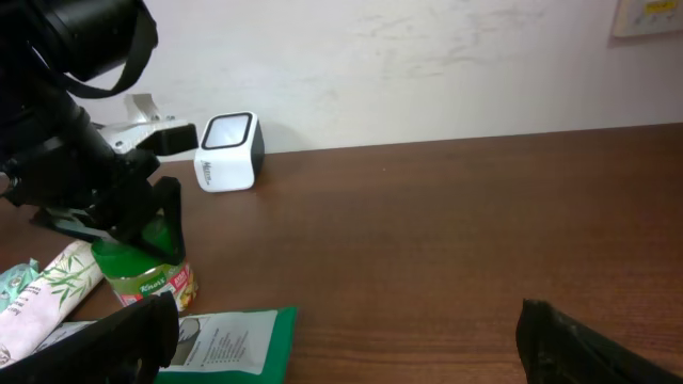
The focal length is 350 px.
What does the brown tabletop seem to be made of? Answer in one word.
Wood

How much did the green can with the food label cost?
Can't tell from the photo.

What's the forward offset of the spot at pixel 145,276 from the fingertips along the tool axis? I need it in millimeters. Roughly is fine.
160

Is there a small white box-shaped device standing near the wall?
Yes, a small white device stands on the table near the wall.

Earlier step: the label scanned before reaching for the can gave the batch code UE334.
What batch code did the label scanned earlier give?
The label scanned earlier gave the batch code UE334.

